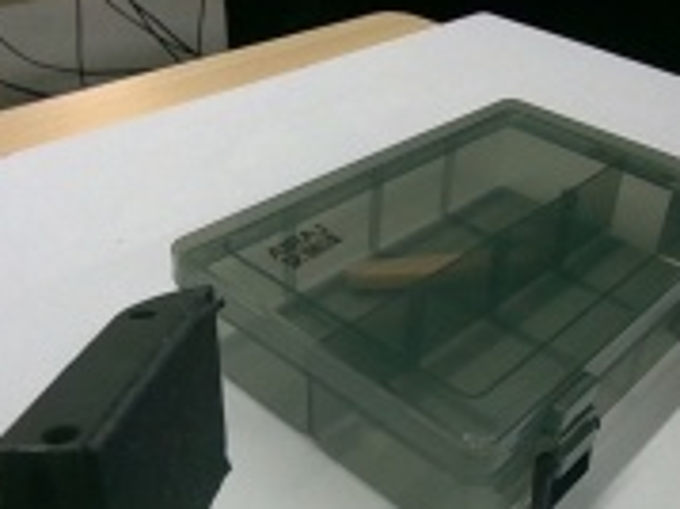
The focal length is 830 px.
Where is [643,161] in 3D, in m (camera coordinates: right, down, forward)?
(0.133, -0.041, 0.351)

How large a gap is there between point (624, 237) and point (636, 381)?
10.4cm

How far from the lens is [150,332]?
8.9 cm

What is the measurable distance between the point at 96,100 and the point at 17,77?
5.630ft

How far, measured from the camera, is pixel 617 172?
352 mm

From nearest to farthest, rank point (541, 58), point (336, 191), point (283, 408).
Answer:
point (283, 408) < point (336, 191) < point (541, 58)

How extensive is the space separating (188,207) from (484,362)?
0.545 ft

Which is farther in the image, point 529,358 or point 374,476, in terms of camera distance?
point 529,358

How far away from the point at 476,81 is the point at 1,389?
369 millimetres

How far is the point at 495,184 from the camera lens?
410 millimetres

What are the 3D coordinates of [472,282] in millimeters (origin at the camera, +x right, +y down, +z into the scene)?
(49, 11, 300)

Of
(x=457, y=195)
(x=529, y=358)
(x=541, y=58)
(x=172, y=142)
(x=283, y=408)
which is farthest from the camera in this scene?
(x=541, y=58)

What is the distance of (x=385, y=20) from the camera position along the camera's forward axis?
703 mm

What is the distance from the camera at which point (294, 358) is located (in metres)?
0.249

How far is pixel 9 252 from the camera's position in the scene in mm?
355

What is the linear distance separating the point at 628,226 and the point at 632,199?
13 millimetres

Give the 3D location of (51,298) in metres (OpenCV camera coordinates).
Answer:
(-0.111, 0.017, 0.331)

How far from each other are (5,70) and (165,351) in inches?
88.60

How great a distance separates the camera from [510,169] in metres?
0.405

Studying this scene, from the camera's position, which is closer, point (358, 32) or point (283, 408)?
point (283, 408)

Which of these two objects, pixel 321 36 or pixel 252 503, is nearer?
pixel 252 503

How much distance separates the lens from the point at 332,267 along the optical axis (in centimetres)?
34.5

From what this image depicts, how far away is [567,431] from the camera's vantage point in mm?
228
